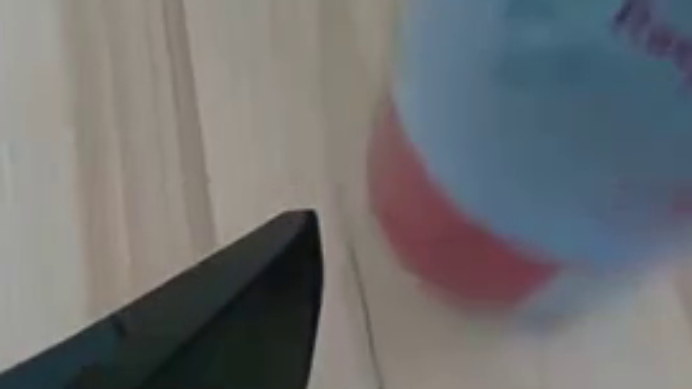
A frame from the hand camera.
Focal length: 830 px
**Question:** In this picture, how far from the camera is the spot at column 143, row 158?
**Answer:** 6.8in.

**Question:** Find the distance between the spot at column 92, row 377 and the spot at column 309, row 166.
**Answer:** 4.1in.

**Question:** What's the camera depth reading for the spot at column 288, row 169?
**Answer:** 6.8in.

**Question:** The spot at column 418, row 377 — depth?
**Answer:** 6.2in.

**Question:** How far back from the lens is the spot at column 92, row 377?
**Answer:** 2.7in.

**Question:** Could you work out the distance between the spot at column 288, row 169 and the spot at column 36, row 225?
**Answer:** 1.9in.

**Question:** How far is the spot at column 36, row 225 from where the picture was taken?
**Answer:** 6.7in.

